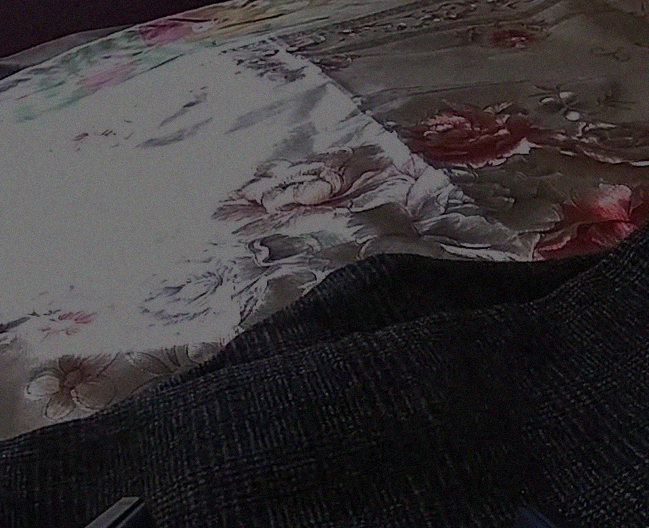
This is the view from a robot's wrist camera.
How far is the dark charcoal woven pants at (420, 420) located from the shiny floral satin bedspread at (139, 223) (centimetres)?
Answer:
~29.4 cm
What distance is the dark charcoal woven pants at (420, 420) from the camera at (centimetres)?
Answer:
~18.6 cm
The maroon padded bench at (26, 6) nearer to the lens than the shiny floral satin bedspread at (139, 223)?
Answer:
no
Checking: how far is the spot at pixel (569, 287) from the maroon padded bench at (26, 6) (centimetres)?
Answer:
~212.5 cm
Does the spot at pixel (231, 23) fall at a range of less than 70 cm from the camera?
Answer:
no
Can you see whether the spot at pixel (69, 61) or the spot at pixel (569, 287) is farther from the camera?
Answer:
the spot at pixel (69, 61)
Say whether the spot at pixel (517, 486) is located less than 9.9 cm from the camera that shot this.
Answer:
no
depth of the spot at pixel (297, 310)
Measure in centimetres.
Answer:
~25.4 cm
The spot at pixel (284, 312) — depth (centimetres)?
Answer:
~25.3 cm
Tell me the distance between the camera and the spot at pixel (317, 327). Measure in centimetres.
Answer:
~24.4 cm
